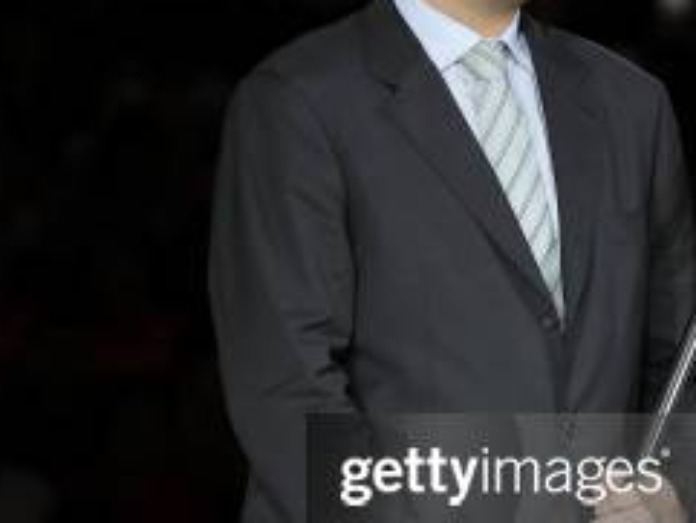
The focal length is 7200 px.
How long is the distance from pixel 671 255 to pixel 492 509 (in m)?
0.57

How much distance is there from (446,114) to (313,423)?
1.59 ft

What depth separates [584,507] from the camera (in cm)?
831

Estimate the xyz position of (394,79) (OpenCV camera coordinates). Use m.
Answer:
(0.05, -0.21, 8.50)

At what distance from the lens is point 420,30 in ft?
28.3

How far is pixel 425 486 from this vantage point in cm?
825

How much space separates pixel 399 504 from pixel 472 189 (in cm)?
44

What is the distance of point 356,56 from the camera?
8568 millimetres

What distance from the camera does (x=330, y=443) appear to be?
8.20 m

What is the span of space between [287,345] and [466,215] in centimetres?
30

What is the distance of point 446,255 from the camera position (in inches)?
330

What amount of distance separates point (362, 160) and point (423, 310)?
20cm

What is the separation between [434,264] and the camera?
8366 millimetres

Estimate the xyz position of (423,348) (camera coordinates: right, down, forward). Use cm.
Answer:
(9, 10, 836)

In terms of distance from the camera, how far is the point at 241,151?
8.49 m

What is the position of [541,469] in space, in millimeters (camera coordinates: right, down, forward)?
(224, 241, 8360)

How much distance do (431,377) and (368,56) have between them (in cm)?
45

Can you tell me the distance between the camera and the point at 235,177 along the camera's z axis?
8.50 meters
